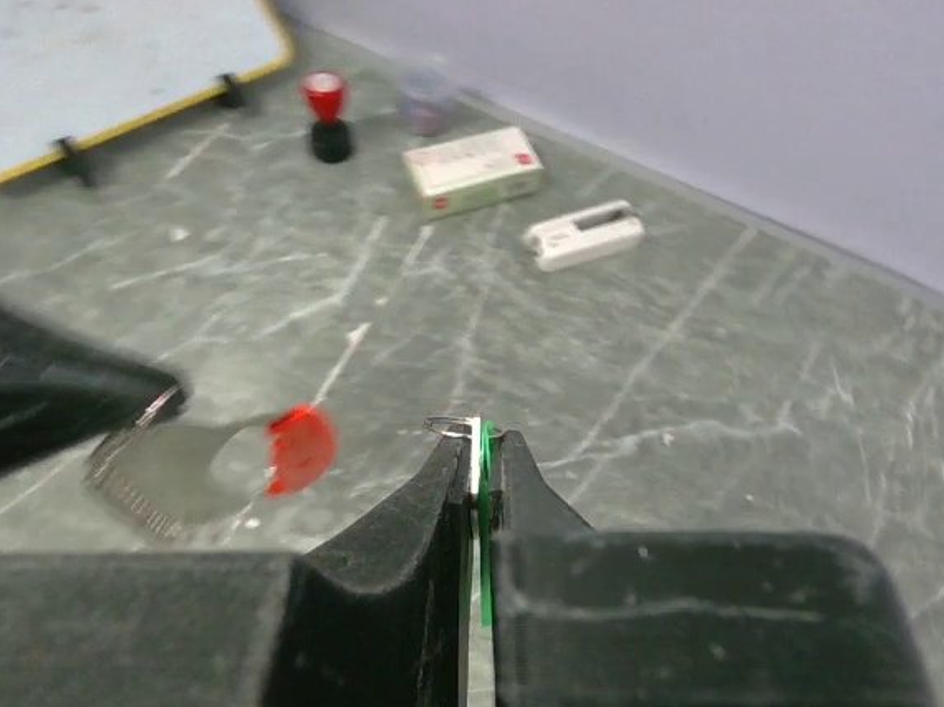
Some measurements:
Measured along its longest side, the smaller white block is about 10.4 cm.
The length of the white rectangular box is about 11.5 cm.
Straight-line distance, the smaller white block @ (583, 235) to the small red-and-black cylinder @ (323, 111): 24.8 cm.
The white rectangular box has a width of 6.4 cm.
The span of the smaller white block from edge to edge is 4.3 cm.
